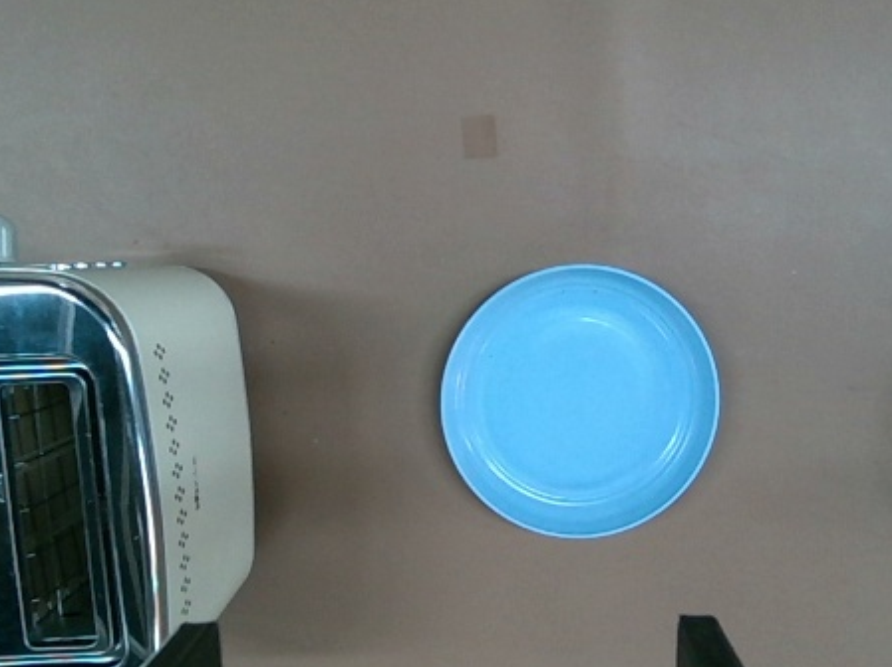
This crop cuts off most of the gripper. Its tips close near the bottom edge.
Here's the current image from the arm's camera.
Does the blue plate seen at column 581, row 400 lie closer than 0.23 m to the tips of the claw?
No.

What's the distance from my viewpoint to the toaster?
About 0.407 m.

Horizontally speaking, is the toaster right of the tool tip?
No.

